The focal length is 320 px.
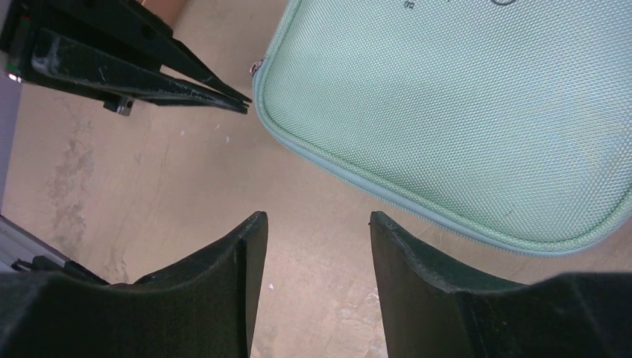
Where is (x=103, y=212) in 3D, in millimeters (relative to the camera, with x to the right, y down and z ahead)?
(-306, 39, 450)

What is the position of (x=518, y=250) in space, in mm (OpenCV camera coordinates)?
(95, 32, 156)

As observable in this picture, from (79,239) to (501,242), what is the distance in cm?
55.0

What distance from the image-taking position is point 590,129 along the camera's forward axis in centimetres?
14.6

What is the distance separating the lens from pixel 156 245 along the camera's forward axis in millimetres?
403

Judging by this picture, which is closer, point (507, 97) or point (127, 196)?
point (507, 97)

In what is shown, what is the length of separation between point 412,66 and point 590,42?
81mm

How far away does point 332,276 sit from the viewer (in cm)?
30.1

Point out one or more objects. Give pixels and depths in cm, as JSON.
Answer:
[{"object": "kit", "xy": [462, 104], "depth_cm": 17.1}]

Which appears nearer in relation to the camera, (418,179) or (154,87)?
(418,179)

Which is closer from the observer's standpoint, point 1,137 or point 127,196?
point 127,196

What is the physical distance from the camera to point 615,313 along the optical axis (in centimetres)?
3.2

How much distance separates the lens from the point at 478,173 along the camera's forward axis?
0.167 metres

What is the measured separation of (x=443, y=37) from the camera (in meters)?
0.176

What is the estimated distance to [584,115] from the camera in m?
0.147

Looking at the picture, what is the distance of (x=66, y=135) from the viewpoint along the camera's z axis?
1.626 feet

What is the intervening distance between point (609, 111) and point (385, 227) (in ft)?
0.389

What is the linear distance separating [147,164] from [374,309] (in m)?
0.330
